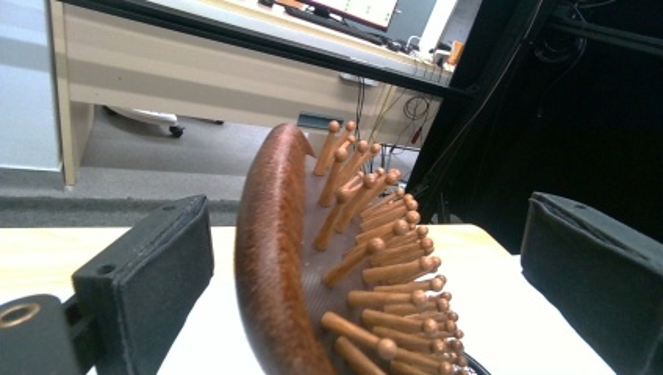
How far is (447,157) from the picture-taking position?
136.4 cm

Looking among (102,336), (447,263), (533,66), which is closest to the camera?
(102,336)

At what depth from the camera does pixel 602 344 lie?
72 millimetres

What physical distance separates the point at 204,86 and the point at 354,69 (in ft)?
1.814

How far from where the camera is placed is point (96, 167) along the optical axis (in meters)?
1.341

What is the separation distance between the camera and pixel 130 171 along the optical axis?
1395 mm

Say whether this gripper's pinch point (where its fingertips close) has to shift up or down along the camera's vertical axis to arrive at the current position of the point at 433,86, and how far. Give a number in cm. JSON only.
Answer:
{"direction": "up", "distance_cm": 36.6}

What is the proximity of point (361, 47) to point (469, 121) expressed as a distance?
0.509m

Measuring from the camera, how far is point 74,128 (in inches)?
45.79

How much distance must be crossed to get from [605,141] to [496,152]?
35.9 centimetres

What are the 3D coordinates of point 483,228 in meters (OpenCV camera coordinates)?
(0.668, 0.183, 1.495)

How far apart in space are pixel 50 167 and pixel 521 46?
5.493ft

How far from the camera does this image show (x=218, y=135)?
1.914 m

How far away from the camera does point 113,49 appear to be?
1046mm

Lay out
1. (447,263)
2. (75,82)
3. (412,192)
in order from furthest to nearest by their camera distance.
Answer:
(412,192) > (75,82) > (447,263)

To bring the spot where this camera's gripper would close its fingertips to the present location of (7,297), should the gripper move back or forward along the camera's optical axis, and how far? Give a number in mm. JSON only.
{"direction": "forward", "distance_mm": 122}

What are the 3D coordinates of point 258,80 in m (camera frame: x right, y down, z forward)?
(-0.277, -0.403, 1.274)

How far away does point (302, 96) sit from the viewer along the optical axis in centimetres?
138.4

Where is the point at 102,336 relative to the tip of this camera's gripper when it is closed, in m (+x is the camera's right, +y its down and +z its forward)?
(-0.050, 0.019, -0.055)

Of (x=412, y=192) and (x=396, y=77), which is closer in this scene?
(x=396, y=77)

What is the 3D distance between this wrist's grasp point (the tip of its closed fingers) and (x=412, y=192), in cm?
143.3

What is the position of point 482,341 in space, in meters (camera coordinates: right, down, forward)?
(0.151, 0.156, 0.341)

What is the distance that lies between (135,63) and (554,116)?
1480mm

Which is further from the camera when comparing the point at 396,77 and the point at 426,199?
the point at 426,199

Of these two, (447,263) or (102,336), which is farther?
(447,263)

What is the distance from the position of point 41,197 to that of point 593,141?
6.098 feet

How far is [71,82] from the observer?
3.474ft
